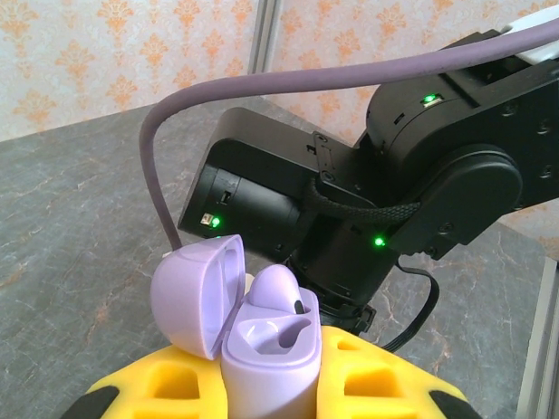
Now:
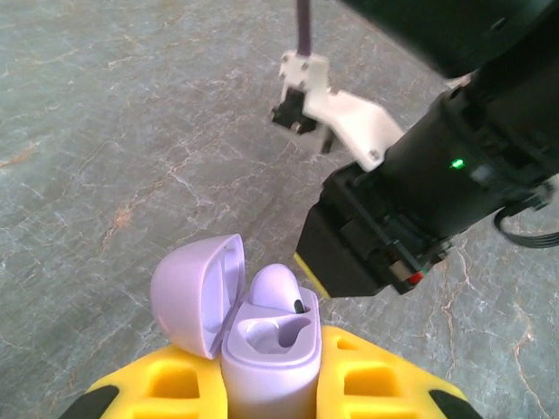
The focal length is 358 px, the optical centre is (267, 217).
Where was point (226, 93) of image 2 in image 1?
[178, 193]
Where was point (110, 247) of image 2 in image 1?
[94, 340]
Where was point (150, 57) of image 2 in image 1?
[112, 173]
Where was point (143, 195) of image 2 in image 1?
[117, 292]
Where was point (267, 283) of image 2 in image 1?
moved
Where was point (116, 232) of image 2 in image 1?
[97, 327]
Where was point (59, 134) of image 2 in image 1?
[42, 253]
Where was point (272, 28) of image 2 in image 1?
[212, 129]
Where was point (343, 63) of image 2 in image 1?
hidden
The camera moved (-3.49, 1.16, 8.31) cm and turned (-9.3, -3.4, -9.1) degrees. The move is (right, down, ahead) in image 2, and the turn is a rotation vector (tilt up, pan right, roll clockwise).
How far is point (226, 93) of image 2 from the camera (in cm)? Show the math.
Match in image 1: (178, 193)
Lens distortion: small
Without the rotation = (178, 193) rotated by (9.3, 3.4, 9.1) degrees = (208, 122)
Disparity in y = 122 - 93 = 29 px
Pixels from centre = 122 - 217 = -95 px
Depth = (focal length · move down - pixels from centre · move ahead) / disparity = (358 · 1.16 - (-95) · 8.31) / 29 = (415.28 - (-789.45)) / 29 = 1204.73 / 29 = 41.5 cm
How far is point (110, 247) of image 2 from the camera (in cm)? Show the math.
Match in image 1: (94, 340)
Lens distortion: small
Without the rotation = (94, 340) rotated by (9.3, 3.4, 9.1) degrees = (113, 251)
Disparity in y = 251 - 247 = 4 px, too small to triangulate
Depth ≈ 25.9 cm
